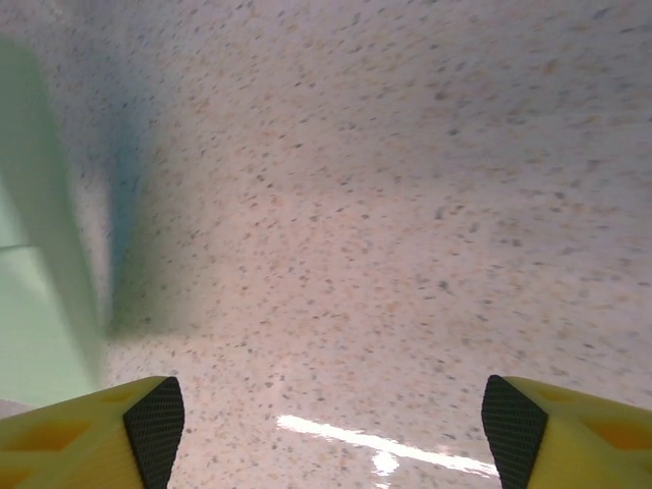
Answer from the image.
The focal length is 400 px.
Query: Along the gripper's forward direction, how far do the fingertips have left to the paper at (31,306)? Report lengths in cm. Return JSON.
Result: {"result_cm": 8.1}
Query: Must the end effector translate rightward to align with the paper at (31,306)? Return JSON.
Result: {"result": false}
